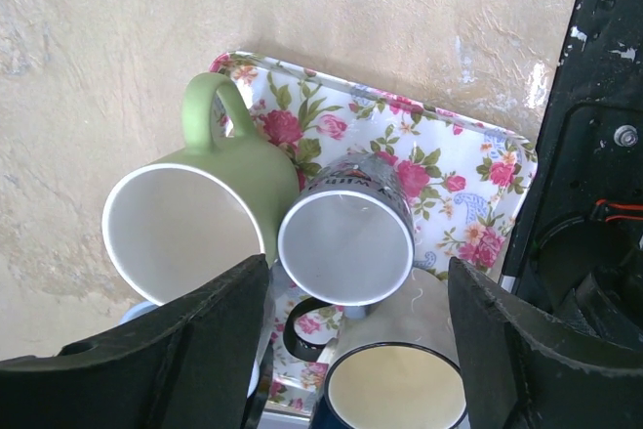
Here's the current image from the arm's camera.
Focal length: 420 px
**Which direction, left or right, would a camera pan that heads toward the floral tray at <463, 162>?**
Right.

**If the gripper needs to reach the mug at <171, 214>, does it go left or right from the camera's viewpoint?**
Left.

